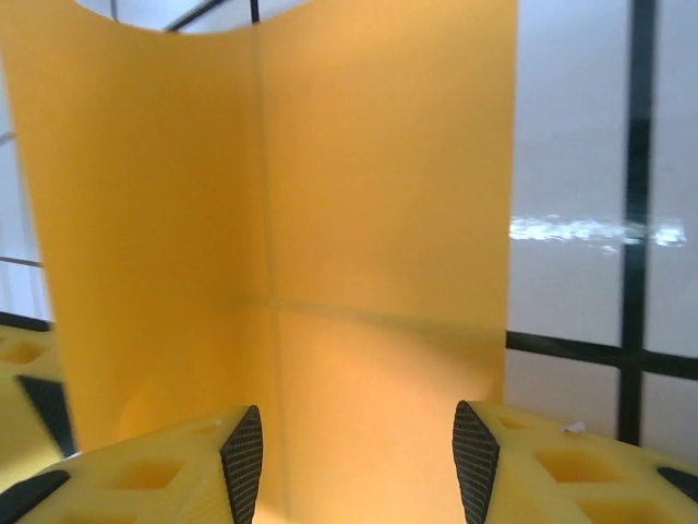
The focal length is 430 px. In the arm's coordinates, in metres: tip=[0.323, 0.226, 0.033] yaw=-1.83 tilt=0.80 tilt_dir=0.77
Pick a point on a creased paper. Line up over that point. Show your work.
Creased paper: at (328, 218)
Spot straight below the gripper: (414, 395)
Offset right in the image ≈ -0.026 m
Offset up in the image ≈ 0.046 m
Image right, in the arm's axes = (cos(yaw), sin(yaw)) = (cos(-1.83), sin(-1.83)) = (-0.256, -0.967)
Image up, in the arm's axes = (-sin(yaw), cos(yaw)) = (0.967, -0.256)
Move = offset right × image right + offset up × image up = -0.026 × (-0.256, -0.967) + 0.046 × (0.967, -0.256) = (0.051, 0.013) m
New position = tip + move = (0.323, 0.226) + (0.051, 0.013) = (0.374, 0.239) m
Length of the move = √(0.051² + 0.013²) = 0.053 m
Lined up before the move (within 0.02 m)? 0.053 ≥ 0.02, so no
